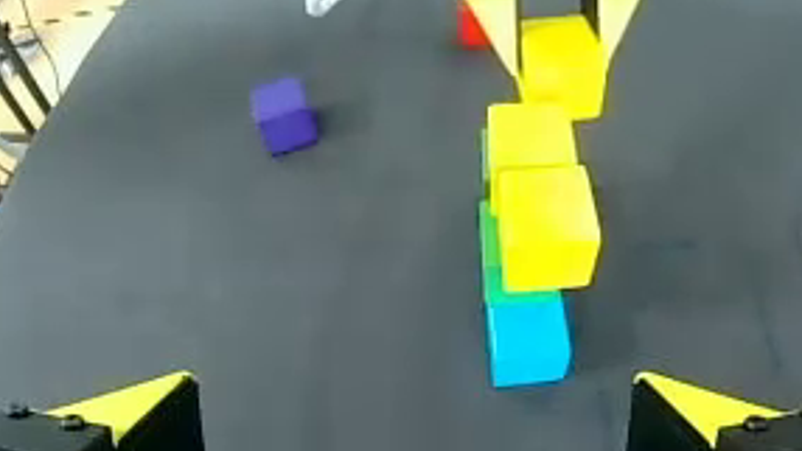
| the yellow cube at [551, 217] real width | 31 millimetres |
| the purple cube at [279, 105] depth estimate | 322 millimetres |
